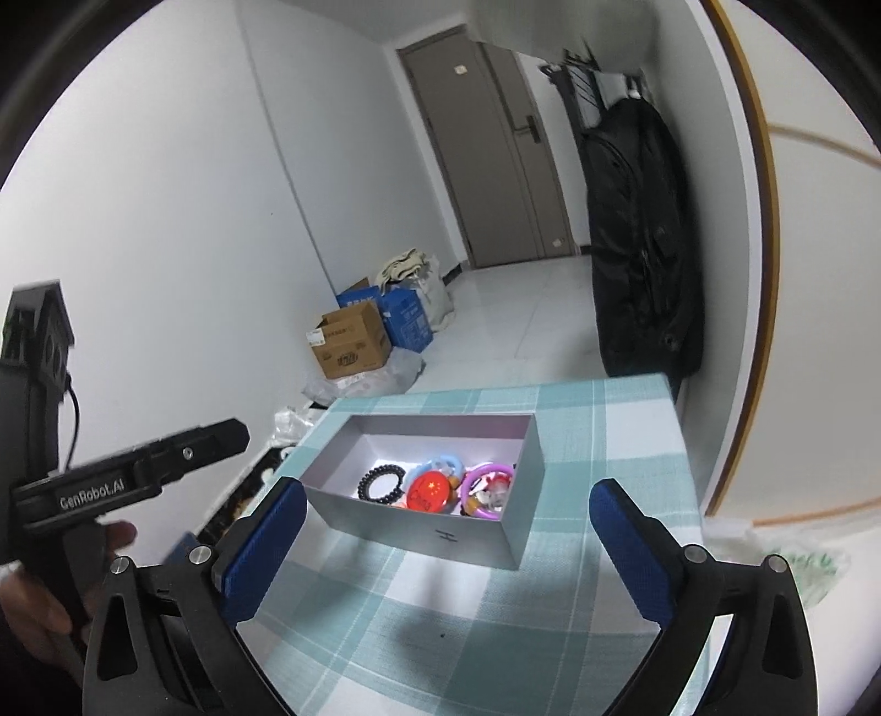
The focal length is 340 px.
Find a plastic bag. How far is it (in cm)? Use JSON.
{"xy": [402, 369], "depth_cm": 130.0}
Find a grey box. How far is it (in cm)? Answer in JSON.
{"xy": [365, 441], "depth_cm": 33.6}
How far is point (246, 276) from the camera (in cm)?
103.5
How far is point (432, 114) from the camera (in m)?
1.953
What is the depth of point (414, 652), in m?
0.165
